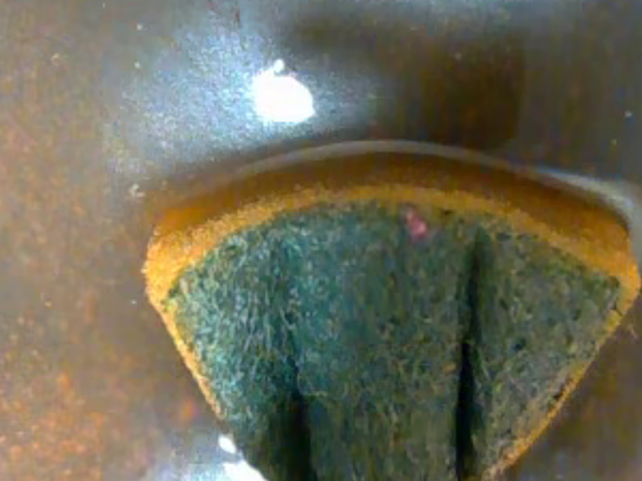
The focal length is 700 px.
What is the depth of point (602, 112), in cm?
8.6
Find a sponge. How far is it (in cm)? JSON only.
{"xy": [392, 289], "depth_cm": 7.5}
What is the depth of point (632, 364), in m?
0.095
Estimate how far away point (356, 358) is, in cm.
7.7
